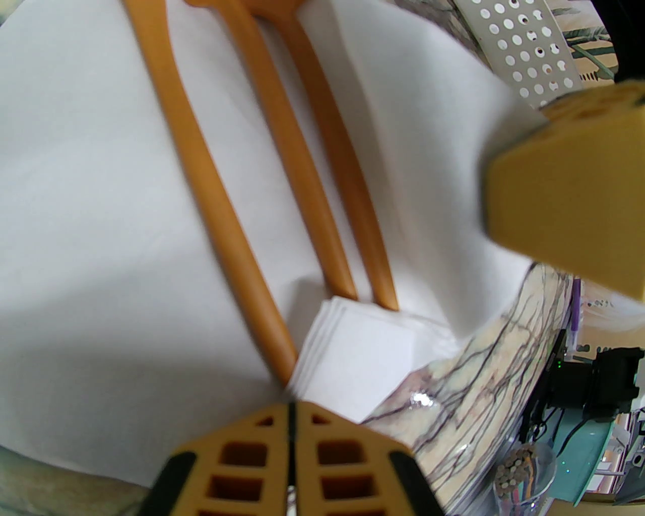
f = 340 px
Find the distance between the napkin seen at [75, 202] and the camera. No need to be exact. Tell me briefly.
The camera is 6 centimetres from the napkin seen at [75, 202].
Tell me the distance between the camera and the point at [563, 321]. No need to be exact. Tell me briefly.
It's roughly 36 centimetres from the lens.
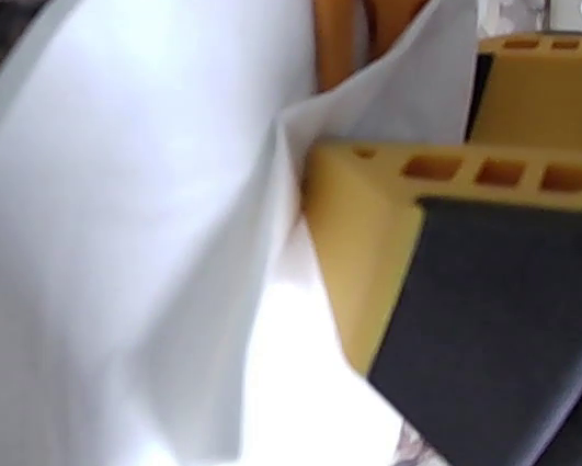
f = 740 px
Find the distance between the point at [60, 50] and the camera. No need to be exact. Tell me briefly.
The camera is 8 centimetres from the point at [60, 50].
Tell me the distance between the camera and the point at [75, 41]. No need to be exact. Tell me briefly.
It's roughly 8 centimetres from the lens.
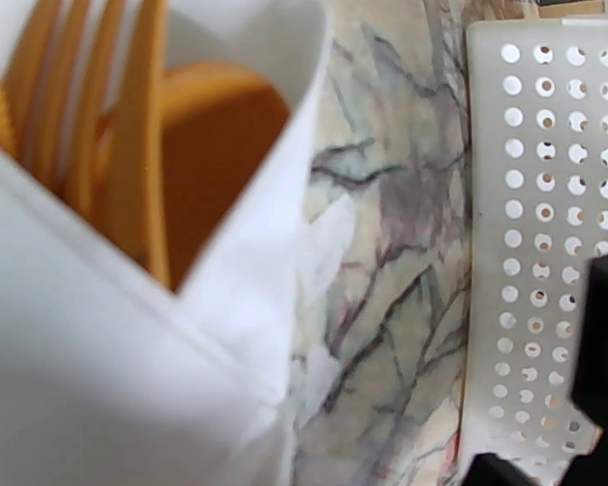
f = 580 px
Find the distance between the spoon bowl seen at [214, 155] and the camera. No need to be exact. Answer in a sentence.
The camera is 7 centimetres from the spoon bowl seen at [214, 155].
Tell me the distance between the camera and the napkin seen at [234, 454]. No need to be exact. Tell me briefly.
It's roughly 7 centimetres from the lens.
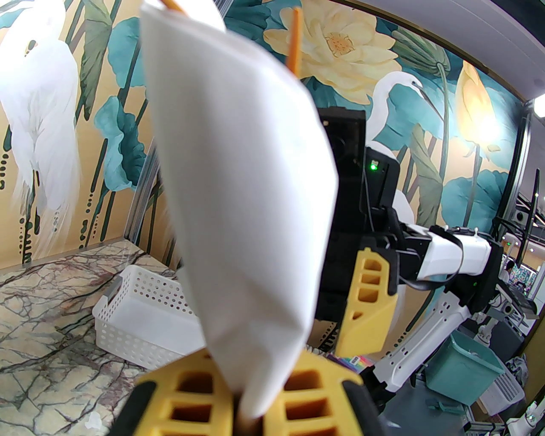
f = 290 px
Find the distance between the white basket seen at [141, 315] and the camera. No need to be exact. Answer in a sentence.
The camera is 54 centimetres from the white basket seen at [141, 315].
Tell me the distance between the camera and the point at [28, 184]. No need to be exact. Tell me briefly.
It's roughly 46 centimetres from the lens.
